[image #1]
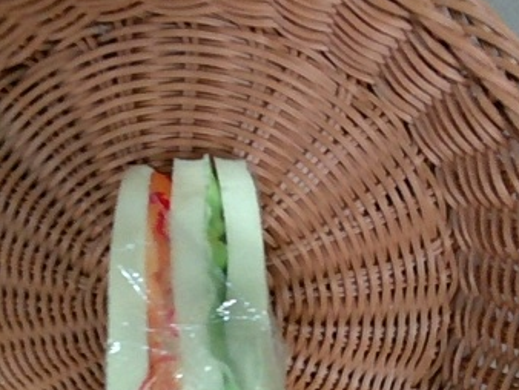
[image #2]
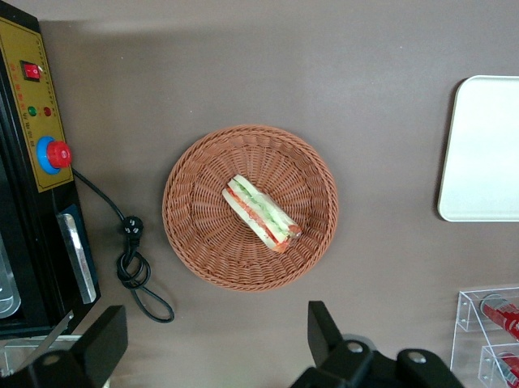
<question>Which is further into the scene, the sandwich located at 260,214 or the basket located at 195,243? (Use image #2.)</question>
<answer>The basket.</answer>
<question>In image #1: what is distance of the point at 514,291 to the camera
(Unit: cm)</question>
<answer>About 21.0 cm.</answer>
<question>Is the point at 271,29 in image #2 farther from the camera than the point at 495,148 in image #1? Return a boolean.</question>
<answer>True</answer>
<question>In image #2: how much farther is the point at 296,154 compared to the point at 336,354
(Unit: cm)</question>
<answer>About 42.0 cm.</answer>
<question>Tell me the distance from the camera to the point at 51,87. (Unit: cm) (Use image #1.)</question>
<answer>About 22.0 cm.</answer>
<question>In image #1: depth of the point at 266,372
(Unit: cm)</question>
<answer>About 17.4 cm.</answer>
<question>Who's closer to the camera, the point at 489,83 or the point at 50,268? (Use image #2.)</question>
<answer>The point at 50,268.</answer>
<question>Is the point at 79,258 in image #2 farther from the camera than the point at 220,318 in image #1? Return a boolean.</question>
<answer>True</answer>
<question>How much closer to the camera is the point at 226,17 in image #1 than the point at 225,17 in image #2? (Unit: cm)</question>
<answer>29.4 cm.</answer>
